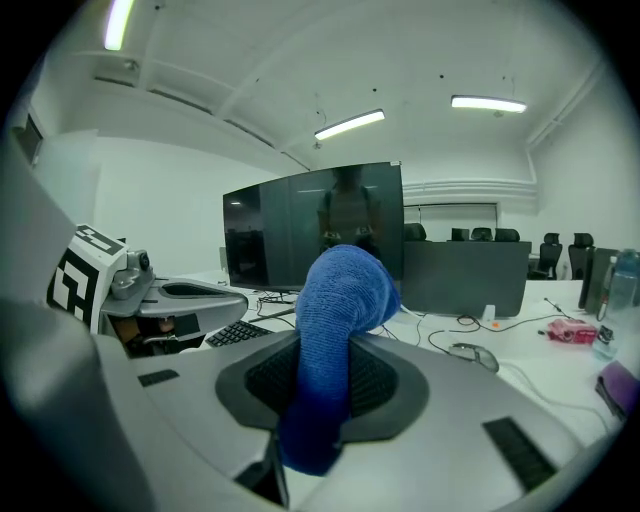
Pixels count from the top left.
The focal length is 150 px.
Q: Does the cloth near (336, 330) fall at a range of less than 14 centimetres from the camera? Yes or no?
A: Yes.
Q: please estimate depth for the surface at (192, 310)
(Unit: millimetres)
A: Its depth is about 96 millimetres.
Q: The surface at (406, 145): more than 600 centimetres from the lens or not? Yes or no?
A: No.
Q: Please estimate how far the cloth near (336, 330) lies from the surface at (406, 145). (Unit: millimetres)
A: Approximately 3662 millimetres.
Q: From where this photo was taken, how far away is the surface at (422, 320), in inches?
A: The surface at (422, 320) sits about 16.0 inches away.
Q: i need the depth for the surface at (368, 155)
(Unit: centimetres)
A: Its depth is about 289.9 centimetres.
